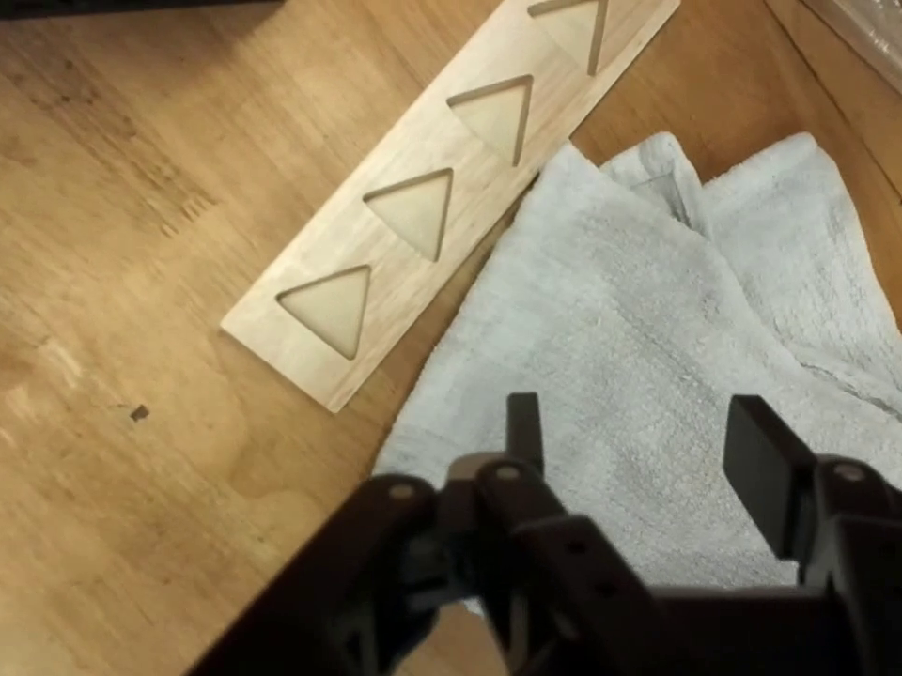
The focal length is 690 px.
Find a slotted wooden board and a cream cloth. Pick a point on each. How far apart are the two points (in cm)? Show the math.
Slotted wooden board: at (472, 189), depth ≈ 26.5 cm
Cream cloth: at (623, 329), depth ≈ 29.1 cm
Offset in the image plane ≈ 8.2 cm
Depth offset = 29.1 - 26.5 = 2.6 cm
Straight-line distance = √(offset in the image plane² + depth offset²) = √(8.2² + 2.6²) = 8.6 cm
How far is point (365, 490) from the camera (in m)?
0.118
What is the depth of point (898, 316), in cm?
32.9
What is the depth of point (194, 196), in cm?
25.2
